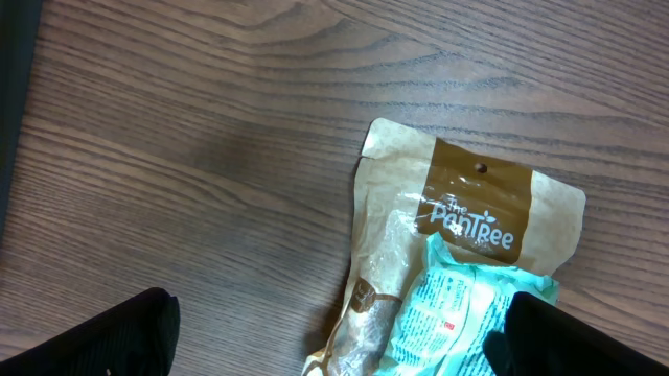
As seen in the photo, from the brown snack pouch seen at (503, 212) the gripper is off to the left.
Going from the brown snack pouch seen at (503, 212) to the snack bag seen at (456, 304) in camera left/right, up/down and forward/back terms: 4 centimetres to the left, 5 centimetres down and 2 centimetres back.
